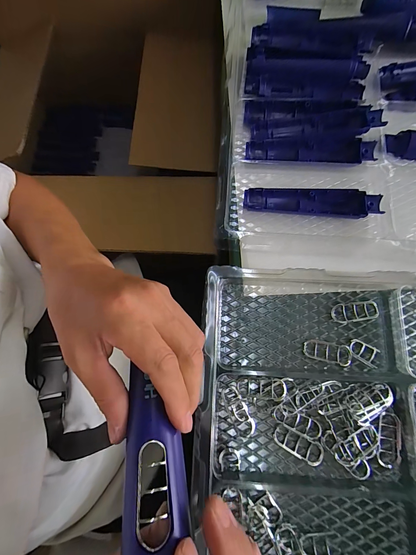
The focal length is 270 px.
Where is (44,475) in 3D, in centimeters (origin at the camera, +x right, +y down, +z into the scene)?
(-15.7, 19.1, 25.8)

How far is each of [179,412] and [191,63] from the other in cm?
83.5

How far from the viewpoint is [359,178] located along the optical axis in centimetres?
36.0

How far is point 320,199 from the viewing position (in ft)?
1.131

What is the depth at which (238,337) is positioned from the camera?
315 millimetres

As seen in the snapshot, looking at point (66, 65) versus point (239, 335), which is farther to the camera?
point (66, 65)

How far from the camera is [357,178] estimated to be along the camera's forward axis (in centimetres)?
36.1

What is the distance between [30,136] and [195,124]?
499mm

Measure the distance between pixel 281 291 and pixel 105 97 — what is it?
0.750 metres

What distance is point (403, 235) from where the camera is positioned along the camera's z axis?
0.331 metres

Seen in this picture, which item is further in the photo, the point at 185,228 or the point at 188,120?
the point at 188,120

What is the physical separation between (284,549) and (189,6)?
2.915 feet

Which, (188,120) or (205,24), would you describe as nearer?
(205,24)

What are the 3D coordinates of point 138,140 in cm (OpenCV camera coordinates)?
(-24.2, -48.1, 93.6)

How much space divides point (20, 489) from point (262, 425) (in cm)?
23.3

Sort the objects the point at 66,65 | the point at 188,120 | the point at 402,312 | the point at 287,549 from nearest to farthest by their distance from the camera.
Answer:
the point at 287,549 → the point at 402,312 → the point at 66,65 → the point at 188,120

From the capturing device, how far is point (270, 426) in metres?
0.293

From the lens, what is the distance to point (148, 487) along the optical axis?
6.09 inches

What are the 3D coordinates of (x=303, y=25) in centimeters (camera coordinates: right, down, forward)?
(14.0, -36.9, 39.1)

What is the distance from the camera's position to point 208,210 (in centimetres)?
55.0

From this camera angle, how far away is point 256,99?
37.8 centimetres

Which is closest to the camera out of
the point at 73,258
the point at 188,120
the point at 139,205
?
the point at 73,258

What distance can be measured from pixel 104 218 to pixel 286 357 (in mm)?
433
